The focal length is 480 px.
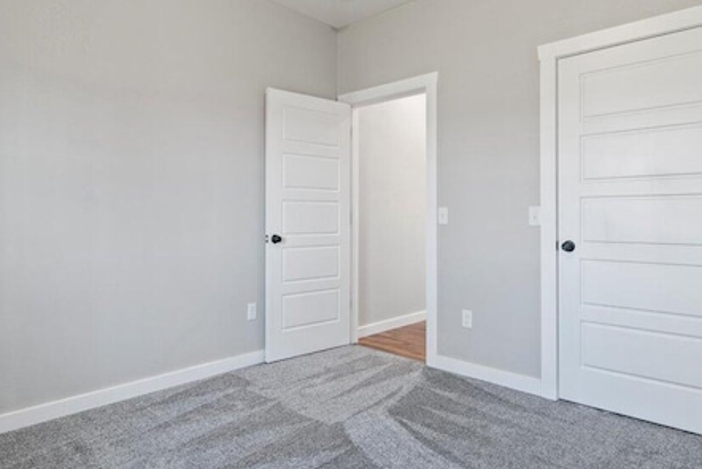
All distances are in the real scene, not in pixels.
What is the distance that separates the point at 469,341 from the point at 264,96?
2362mm

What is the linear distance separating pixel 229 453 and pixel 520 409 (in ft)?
5.39

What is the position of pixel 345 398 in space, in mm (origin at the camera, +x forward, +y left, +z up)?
(2970, 36, -1004)

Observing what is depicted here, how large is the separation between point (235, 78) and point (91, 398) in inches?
91.0

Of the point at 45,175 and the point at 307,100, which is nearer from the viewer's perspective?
the point at 45,175

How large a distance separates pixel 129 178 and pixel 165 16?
109 centimetres

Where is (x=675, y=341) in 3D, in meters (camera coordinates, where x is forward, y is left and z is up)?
(2.57, -1.71, -0.56)

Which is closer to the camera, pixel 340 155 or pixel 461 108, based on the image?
pixel 461 108

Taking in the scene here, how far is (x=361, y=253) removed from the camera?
451 cm

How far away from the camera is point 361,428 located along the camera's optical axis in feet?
8.31

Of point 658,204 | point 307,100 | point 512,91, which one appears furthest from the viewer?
point 307,100

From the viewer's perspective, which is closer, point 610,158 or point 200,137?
point 610,158

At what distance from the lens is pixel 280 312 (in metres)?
3.71

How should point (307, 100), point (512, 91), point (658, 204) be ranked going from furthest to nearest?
point (307, 100) → point (512, 91) → point (658, 204)

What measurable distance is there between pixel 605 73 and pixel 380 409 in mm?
2317

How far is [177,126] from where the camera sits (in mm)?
3187

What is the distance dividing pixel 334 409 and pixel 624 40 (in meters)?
2.63

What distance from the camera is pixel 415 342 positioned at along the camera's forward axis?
14.2ft

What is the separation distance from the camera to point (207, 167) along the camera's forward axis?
11.0 feet

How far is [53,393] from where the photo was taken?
2.67 meters

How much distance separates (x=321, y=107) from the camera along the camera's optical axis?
397cm

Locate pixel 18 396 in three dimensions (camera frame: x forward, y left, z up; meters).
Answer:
(2.55, 1.77, -0.86)

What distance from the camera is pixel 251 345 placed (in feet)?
11.9
